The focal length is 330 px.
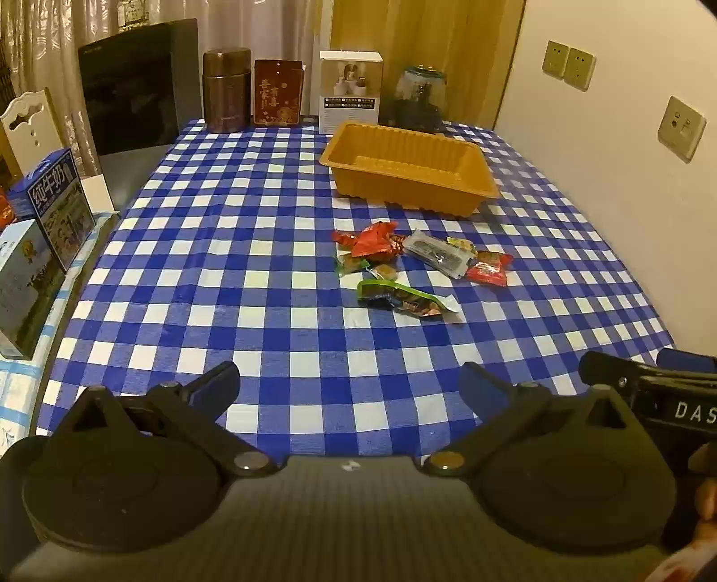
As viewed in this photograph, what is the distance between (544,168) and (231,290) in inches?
29.71

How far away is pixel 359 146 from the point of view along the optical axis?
62.0cm

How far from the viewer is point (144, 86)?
691 millimetres

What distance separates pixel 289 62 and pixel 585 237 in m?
0.70

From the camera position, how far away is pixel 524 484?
4.8 cm

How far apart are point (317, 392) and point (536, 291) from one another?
319 mm

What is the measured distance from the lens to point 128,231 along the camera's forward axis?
412 mm

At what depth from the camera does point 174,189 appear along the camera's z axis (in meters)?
0.50

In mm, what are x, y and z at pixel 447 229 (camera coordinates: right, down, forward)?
(145, -80, 482)

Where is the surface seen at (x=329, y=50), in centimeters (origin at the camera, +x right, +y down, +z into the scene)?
(-5.0, -56.7, 67.1)

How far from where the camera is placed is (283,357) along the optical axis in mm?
310

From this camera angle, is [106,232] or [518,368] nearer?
[518,368]

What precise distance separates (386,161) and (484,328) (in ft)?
1.33

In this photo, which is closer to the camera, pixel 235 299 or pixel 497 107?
pixel 235 299

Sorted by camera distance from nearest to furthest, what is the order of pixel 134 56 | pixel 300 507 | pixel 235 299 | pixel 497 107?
1. pixel 300 507
2. pixel 235 299
3. pixel 134 56
4. pixel 497 107

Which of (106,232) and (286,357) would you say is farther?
(106,232)

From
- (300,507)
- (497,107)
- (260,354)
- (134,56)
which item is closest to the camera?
(300,507)

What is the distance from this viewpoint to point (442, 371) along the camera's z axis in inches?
12.27

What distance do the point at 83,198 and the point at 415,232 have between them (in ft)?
3.12

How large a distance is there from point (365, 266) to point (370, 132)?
1.108 feet

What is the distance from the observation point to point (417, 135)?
1.939ft

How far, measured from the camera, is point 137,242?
39.8cm

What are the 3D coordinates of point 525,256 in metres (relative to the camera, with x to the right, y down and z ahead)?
(0.266, -0.040, 0.458)
